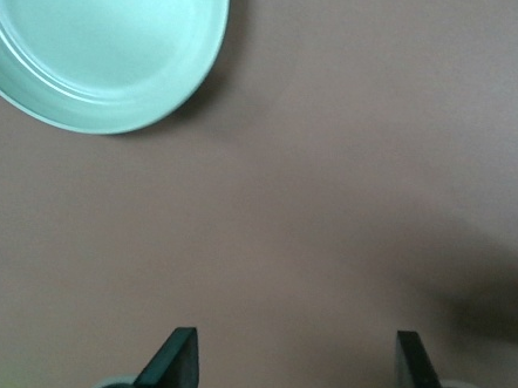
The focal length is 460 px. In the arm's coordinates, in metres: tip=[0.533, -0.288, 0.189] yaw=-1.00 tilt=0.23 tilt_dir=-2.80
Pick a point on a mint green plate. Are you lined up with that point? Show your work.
Mint green plate: at (93, 20)
Going straight down, the gripper lands at: (324, 191)
Gap right in the picture: about -0.159 m
Gap up in the picture: about 0.128 m
Picture right, in the arm's axes = (cos(yaw), sin(yaw)) = (cos(-1.00), sin(-1.00)) = (0.540, -0.841)
Picture up, in the arm's axes = (-sin(yaw), cos(yaw)) = (0.841, 0.540)
Move = gap right * picture right + gap up * picture up = -0.159 * (0.540, -0.841) + 0.128 * (0.841, 0.540) = (0.022, 0.203) m
New position = tip + move = (0.533, -0.288) + (0.022, 0.203) = (0.555, -0.085) m
Distance to move = sqrt(0.022^2 + 0.203^2) = 0.204 m
Lined up (within 0.02 m)? 0.204 >= 0.02, so no
